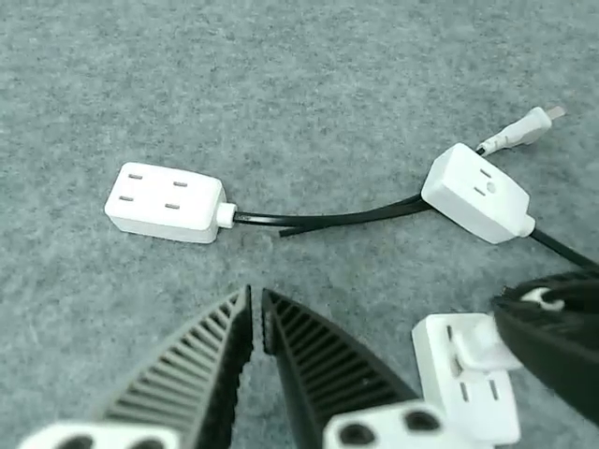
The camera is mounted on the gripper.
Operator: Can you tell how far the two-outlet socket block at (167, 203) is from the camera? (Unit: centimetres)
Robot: Roughly 19.1 centimetres from the viewpoint.
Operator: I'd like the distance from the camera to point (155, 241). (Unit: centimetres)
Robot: I'd say 20.4 centimetres.
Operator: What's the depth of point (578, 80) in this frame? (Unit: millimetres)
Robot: Maybe 292 millimetres.
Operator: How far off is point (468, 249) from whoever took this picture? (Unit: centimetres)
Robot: That's 21.5 centimetres.
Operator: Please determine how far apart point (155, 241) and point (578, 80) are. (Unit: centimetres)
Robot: Approximately 29.7 centimetres.
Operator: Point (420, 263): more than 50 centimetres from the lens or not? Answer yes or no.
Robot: No.
